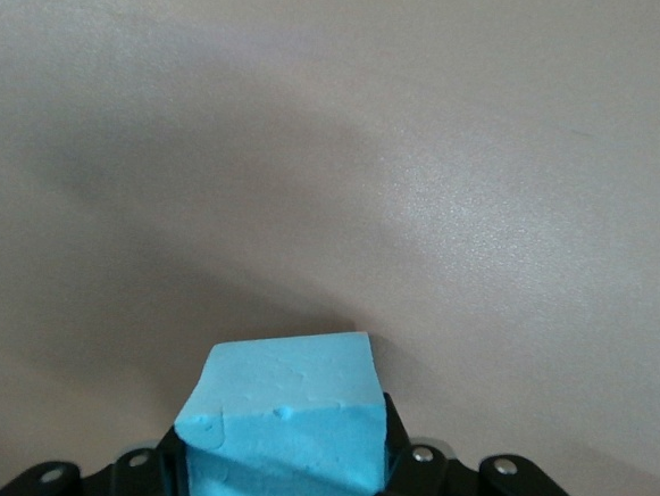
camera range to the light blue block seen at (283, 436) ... 117 millimetres.
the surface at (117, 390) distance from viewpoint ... 185 millimetres.
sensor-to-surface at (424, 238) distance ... 176 millimetres.
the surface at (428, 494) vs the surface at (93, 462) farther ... The surface at (93, 462).
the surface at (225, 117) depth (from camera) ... 168 millimetres.
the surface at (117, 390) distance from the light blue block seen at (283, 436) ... 105 millimetres.
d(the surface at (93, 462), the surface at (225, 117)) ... 160 millimetres.
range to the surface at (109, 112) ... 168 millimetres.
